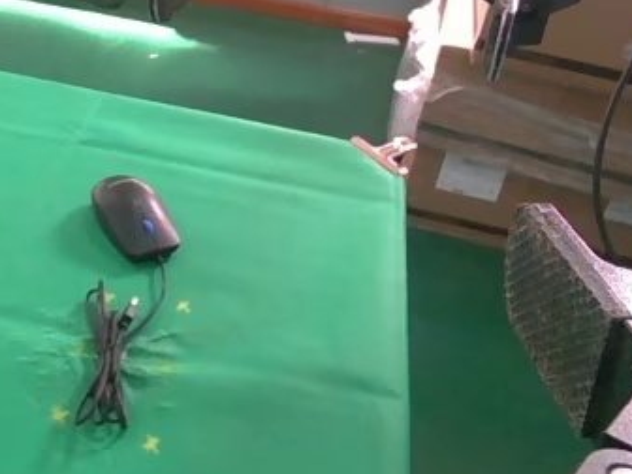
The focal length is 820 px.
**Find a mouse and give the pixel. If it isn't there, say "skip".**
[138, 215]

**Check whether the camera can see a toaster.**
Nope

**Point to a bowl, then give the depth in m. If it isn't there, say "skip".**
skip

